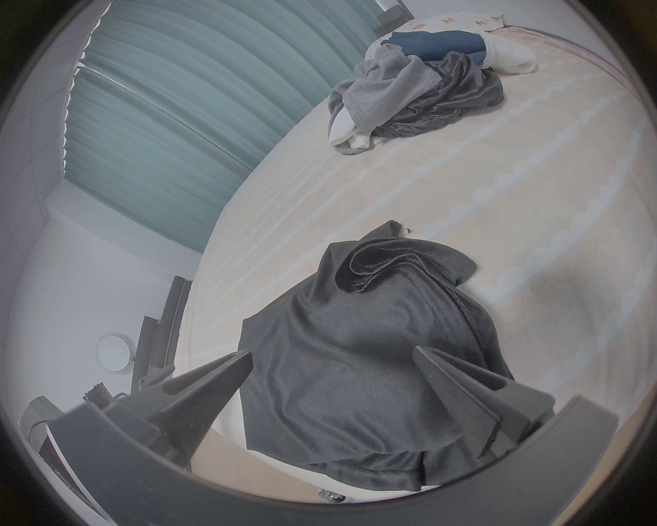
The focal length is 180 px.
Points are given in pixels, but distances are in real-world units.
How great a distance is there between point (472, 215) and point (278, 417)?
292mm

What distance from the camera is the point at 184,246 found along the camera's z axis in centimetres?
214.8

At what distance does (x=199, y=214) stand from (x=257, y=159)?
1039 mm

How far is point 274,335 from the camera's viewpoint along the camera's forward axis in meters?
0.221

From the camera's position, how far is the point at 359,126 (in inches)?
8.69

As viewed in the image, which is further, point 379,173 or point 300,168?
point 300,168

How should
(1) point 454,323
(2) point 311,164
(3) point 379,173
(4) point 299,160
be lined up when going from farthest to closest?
(4) point 299,160 > (2) point 311,164 > (3) point 379,173 > (1) point 454,323

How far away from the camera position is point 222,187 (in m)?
1.588

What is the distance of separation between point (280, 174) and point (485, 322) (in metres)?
0.661

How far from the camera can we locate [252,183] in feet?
3.136

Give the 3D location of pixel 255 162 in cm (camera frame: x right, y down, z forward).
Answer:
(-67.0, -93.4, 144.3)

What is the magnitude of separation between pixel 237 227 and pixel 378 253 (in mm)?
681

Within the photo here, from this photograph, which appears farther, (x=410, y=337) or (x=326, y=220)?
(x=326, y=220)

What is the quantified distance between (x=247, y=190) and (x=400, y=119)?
944mm

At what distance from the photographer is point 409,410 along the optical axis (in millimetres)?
95

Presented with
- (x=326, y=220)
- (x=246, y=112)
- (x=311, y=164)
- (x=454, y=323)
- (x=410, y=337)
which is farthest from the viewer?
(x=246, y=112)

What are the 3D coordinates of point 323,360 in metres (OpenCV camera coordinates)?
(-0.004, 0.093, 0.159)

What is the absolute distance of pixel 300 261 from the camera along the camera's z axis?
270mm

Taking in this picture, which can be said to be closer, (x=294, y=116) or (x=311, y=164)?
(x=311, y=164)

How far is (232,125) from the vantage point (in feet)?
3.690

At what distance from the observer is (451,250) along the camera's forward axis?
11.9 centimetres

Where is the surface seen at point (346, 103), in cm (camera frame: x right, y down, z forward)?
(2.8, -25.0, 21.9)

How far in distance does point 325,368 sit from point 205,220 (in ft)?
7.810
